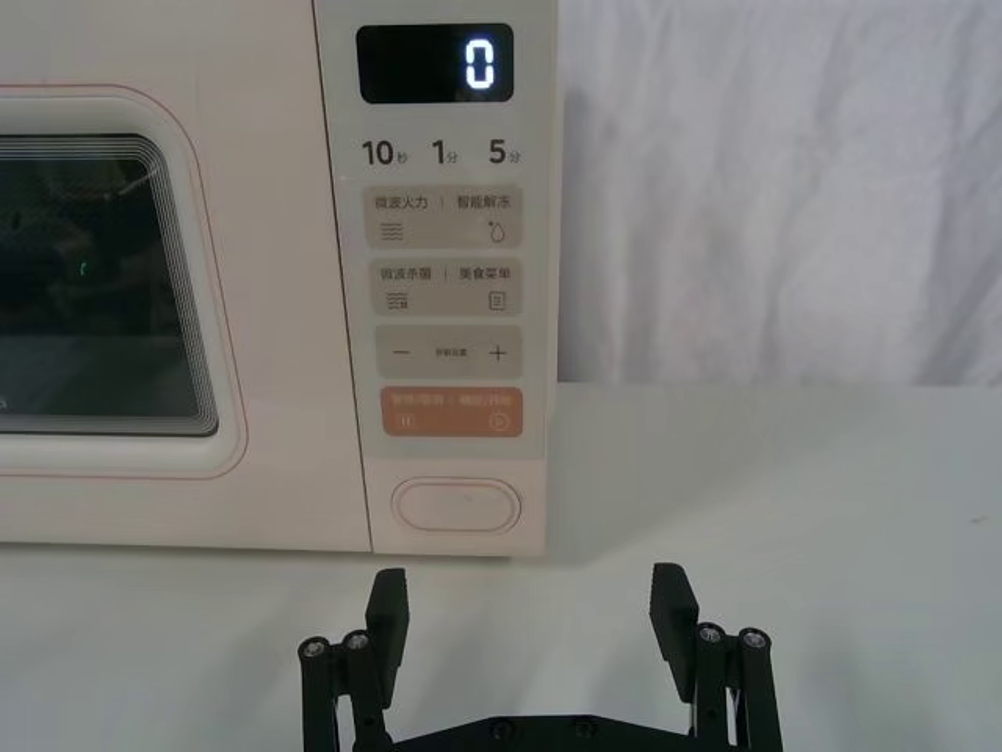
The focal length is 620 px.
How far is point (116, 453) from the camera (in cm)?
27.6
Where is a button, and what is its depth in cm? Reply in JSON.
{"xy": [456, 505], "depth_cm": 27.6}
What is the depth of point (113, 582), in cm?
28.7
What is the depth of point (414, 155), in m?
0.219
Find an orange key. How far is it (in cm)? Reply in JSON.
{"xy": [451, 417], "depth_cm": 25.8}
